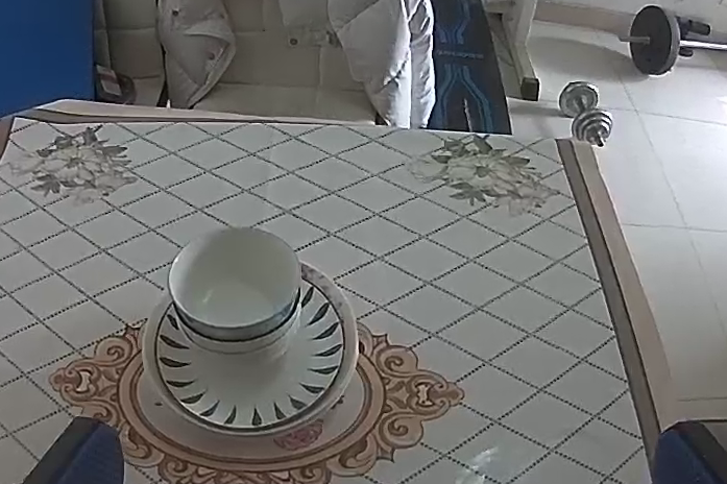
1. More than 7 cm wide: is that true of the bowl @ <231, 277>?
Yes
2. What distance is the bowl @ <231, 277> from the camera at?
Approximately 54.4 cm.
